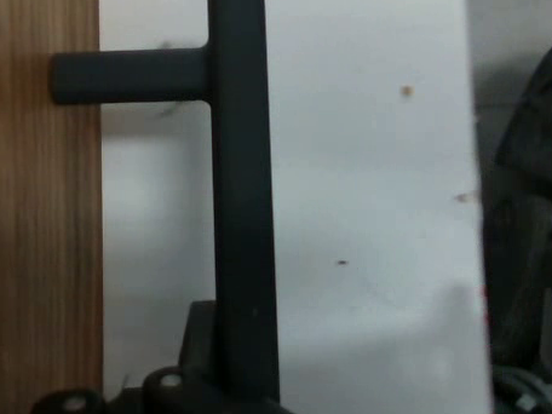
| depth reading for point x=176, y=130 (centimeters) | 25 |
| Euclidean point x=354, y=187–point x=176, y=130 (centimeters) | 6 |
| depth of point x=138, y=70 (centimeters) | 18 |
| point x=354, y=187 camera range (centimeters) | 24 |
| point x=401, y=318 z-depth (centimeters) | 23 |
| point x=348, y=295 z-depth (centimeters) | 24 |
